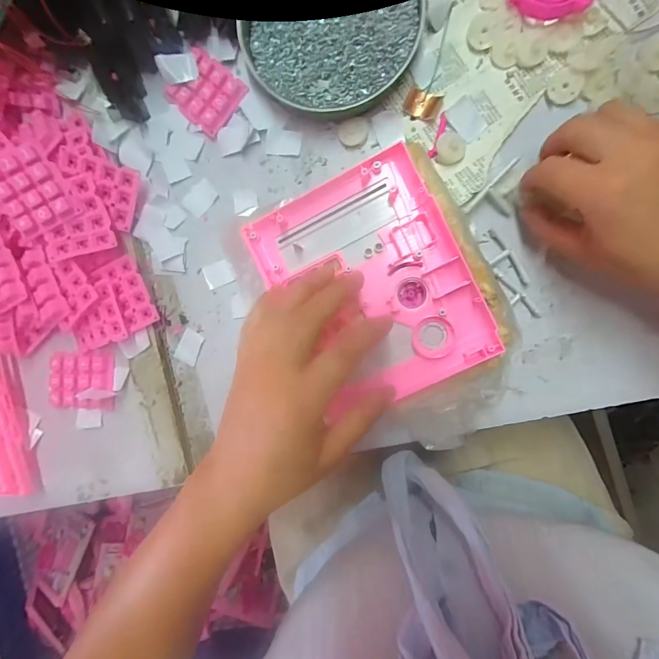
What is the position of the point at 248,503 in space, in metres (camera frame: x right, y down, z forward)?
(-0.047, 0.102, 0.220)

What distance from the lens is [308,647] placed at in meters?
0.208

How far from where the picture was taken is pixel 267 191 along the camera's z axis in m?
0.317

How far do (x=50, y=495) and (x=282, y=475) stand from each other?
279 millimetres

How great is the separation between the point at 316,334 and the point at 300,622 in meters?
0.177

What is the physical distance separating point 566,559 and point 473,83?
0.328 metres

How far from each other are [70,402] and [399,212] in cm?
31.9

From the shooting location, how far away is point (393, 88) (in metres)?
0.297

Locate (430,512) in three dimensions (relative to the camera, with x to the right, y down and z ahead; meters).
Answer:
(0.072, 0.130, 0.267)

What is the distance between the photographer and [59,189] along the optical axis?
0.291 m

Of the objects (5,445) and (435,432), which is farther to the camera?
(5,445)

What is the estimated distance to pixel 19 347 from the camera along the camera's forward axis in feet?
1.078

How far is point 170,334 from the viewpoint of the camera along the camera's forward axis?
335 mm

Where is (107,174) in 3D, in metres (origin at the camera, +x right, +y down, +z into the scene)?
(-0.180, -0.126, 0.305)

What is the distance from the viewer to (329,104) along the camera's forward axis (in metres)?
0.300

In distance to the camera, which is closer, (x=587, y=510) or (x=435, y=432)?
(x=435, y=432)

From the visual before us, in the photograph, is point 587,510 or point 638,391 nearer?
point 638,391

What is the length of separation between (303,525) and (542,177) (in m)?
0.370

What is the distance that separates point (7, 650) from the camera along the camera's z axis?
2.833 feet

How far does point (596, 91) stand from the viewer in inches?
11.02

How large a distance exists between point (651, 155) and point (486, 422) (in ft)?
0.661
